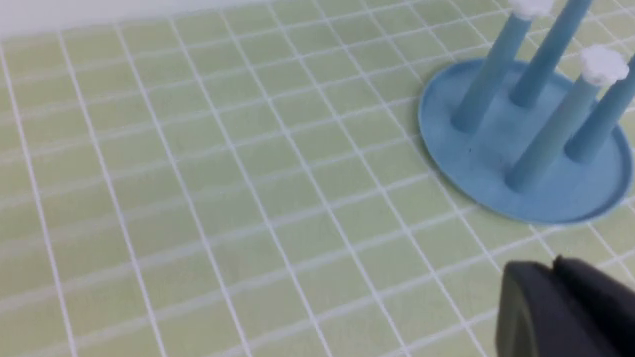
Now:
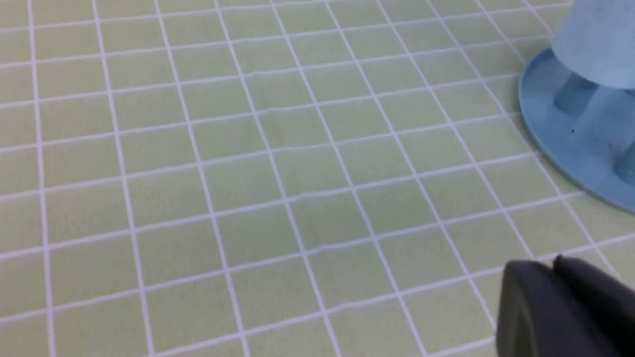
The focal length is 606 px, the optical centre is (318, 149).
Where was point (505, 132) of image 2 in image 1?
[407, 155]
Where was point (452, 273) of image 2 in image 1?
[361, 294]
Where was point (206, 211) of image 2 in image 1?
[130, 264]
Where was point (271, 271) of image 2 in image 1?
[195, 315]
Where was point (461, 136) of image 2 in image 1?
[367, 163]
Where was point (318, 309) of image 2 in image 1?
[241, 347]
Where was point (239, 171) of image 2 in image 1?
[160, 220]
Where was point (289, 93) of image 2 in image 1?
[205, 136]
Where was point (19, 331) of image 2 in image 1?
out of view
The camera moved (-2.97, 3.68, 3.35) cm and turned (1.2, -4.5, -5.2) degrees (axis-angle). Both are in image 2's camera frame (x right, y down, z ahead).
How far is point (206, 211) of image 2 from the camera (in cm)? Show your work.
In image 1: (130, 264)
Lens distortion: small
With the camera's turn undone = (130, 264) rotated by (-1.2, 4.5, 5.2) degrees = (170, 259)
Parallax in y = 259 − 211 = 48 px
Pixels from centre = 259 − 149 = 110 px
Depth = (focal length × move down − pixels from centre × move ahead) / parallax = (606 × 3.68 − 110 × 3.35) / 48 = (2230.08 − 368.5) / 48 = 1861.58 / 48 = 38.8 cm
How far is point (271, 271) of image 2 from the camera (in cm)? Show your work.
In image 1: (195, 315)
Lens distortion: small
With the camera's turn undone = (195, 315) rotated by (-1.2, 4.5, 5.2) degrees = (228, 317)
Parallax in y = 317 − 271 = 46 px
Pixels from centre = 317 − 149 = 168 px
Depth = (focal length × move down − pixels from centre × move ahead) / parallax = (606 × 3.68 − 168 × 3.35) / 46 = (2230.08 − 562.8) / 46 = 1667.28 / 46 = 36.2 cm
